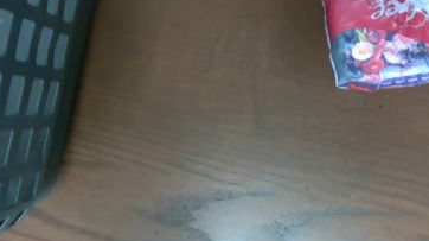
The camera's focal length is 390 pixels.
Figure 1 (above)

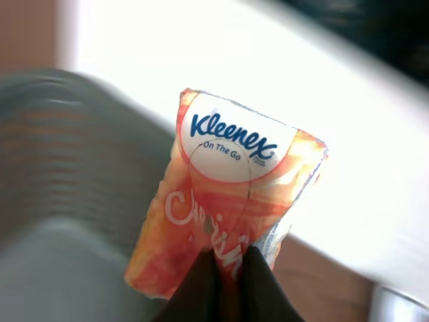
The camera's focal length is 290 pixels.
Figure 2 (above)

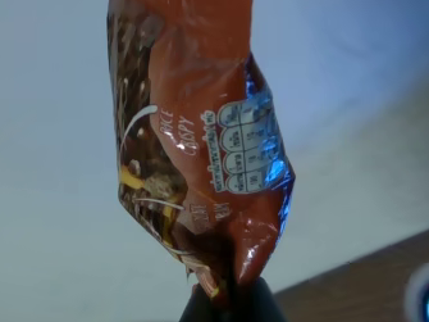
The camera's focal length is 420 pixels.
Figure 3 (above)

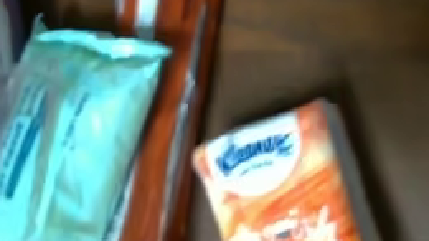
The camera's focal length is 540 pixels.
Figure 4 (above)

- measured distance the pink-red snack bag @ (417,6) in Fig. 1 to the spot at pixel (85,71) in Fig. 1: 28 cm
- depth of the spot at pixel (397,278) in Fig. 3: 29 cm
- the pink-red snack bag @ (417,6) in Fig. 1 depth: 25 cm
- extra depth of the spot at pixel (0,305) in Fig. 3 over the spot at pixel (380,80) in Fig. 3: 36 cm
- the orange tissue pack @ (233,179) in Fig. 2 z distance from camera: 9 cm
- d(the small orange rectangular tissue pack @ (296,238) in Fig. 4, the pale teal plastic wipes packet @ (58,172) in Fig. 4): 9 cm
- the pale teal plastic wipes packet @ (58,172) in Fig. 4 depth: 20 cm
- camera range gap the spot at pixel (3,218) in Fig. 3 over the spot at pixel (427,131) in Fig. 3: 12 cm
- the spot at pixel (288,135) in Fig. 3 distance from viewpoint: 20 cm
